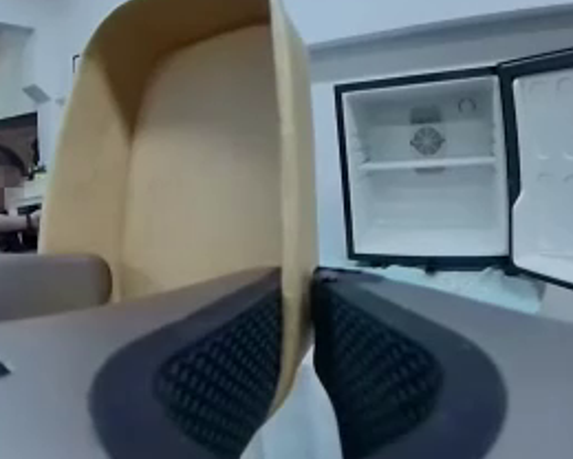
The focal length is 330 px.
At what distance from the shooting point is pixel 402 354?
7.8 cm

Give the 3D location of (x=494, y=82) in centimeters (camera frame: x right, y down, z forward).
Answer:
(46.7, -29.3, 60.6)

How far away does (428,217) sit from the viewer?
3.183 feet

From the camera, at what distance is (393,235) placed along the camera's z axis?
3.122 ft

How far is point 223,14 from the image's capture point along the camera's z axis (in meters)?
0.130

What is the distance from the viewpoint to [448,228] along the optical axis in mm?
920

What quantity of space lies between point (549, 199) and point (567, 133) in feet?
0.445

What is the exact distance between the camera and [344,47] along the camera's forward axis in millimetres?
1252

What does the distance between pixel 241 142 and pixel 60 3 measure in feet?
11.622

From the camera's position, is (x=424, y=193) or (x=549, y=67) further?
(x=424, y=193)

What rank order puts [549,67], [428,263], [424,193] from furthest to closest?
1. [424,193]
2. [428,263]
3. [549,67]

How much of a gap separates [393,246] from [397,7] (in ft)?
2.916

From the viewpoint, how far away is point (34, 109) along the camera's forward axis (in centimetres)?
283.4

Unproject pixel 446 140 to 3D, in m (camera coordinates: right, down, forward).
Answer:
(0.460, -0.233, 0.872)

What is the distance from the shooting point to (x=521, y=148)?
1.873ft

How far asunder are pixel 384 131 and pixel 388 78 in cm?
25.6

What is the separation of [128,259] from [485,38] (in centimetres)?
133.0

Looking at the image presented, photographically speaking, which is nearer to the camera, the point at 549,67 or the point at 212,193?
the point at 212,193

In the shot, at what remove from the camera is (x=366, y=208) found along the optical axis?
0.964 meters

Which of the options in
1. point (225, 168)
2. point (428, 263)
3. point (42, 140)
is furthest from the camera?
point (42, 140)

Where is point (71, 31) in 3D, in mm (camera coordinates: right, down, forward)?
(-1894, -1514, 2215)

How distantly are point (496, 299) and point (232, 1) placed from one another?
762 millimetres

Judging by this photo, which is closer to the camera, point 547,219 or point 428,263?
point 547,219
